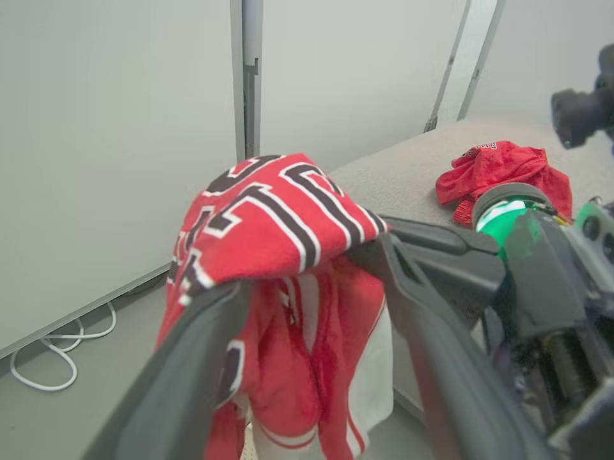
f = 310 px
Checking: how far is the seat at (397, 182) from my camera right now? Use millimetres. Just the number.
550

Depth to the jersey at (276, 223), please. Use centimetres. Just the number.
9.3

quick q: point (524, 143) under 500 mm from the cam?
Nope.

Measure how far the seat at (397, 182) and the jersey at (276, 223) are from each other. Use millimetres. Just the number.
495

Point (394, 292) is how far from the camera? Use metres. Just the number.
0.079

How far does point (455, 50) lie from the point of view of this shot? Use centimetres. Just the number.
127.7

